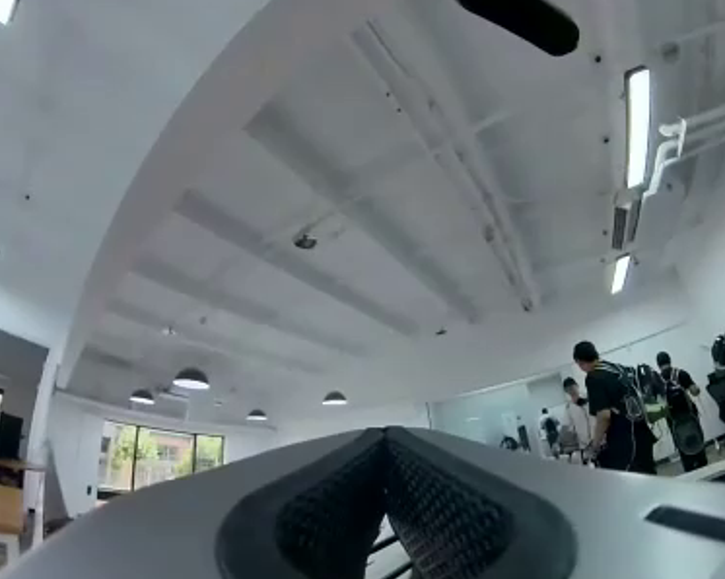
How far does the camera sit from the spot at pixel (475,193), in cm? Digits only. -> 269.4
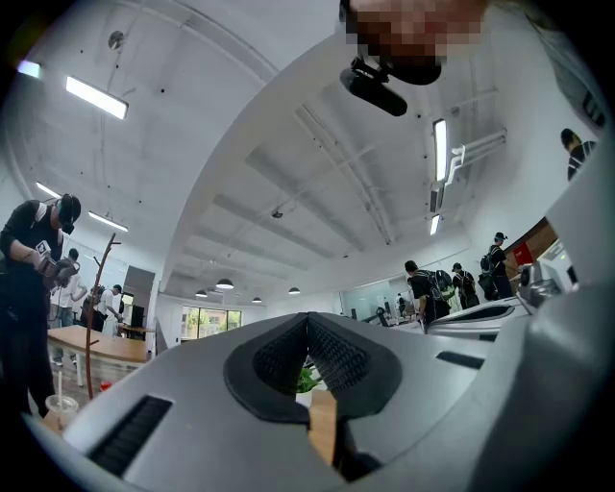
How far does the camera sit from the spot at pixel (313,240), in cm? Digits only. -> 509.2
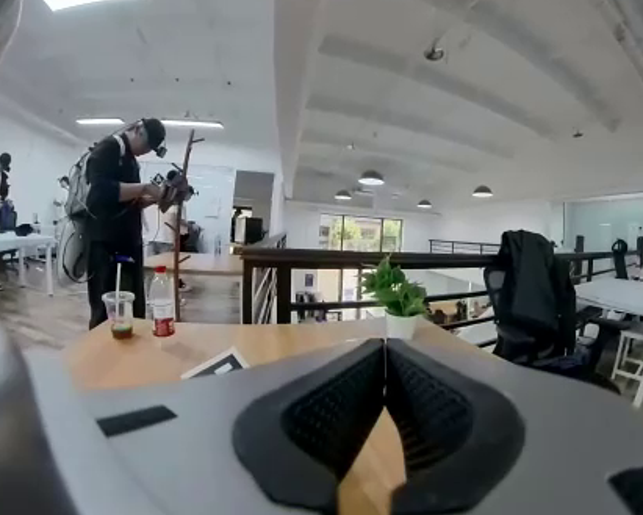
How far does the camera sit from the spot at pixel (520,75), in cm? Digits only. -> 209.0
